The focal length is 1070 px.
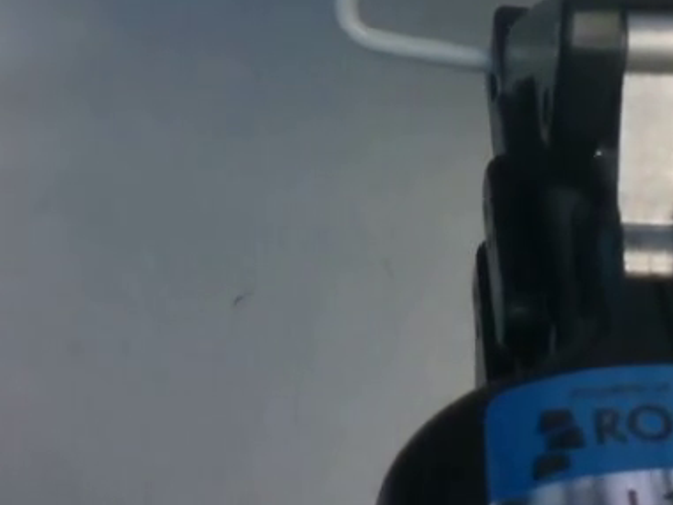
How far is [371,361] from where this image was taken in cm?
57.9

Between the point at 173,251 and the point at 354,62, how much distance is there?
14.1cm

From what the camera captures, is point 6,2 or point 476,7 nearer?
point 476,7

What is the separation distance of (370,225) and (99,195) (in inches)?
5.68

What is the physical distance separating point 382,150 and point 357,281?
0.07 metres

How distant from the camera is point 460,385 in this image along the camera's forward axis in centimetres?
57.5

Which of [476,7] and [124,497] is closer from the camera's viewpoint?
[476,7]

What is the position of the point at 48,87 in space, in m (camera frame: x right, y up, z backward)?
(-0.148, 0.086, -0.565)

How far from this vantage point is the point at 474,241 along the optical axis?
551 millimetres

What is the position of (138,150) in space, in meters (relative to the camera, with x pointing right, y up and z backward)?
(-0.103, 0.053, -0.567)

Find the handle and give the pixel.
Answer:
(400, 48)

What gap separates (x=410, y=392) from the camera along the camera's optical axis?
580 mm

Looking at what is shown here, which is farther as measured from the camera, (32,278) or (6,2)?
(32,278)

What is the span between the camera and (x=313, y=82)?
0.54 meters

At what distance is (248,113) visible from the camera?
0.55m

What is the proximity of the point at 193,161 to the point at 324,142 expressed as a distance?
7.0 cm

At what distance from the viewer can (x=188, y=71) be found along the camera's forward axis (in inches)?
21.69

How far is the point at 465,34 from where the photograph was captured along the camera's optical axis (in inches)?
20.62
